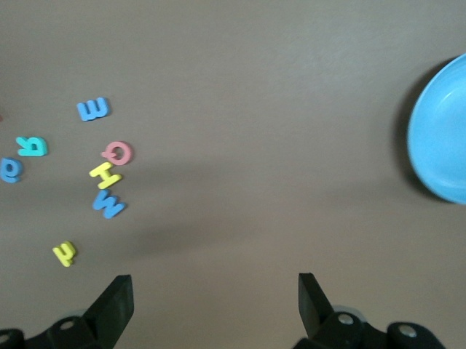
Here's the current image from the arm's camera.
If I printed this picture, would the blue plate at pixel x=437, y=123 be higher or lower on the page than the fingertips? Higher
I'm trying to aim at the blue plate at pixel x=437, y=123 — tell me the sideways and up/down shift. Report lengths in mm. 277 millimeters right and 104 millimeters up
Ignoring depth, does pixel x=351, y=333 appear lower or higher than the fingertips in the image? Lower
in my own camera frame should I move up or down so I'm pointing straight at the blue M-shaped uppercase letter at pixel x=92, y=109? Up
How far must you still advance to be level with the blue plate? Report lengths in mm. 209 millimeters
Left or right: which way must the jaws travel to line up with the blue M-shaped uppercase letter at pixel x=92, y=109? Left
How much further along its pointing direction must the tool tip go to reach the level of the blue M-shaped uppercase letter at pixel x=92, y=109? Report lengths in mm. 219 millimeters
